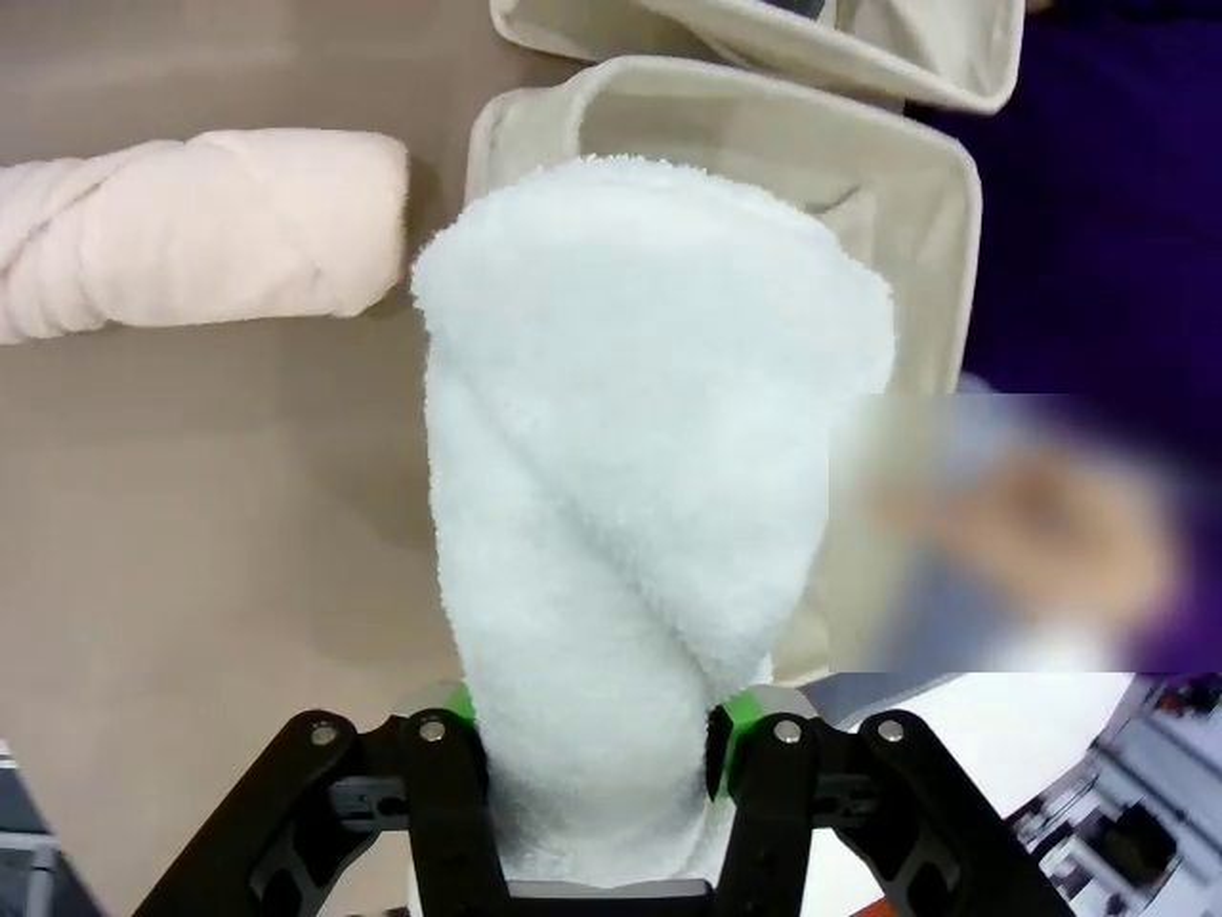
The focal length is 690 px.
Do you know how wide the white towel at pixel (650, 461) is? 6.0 cm
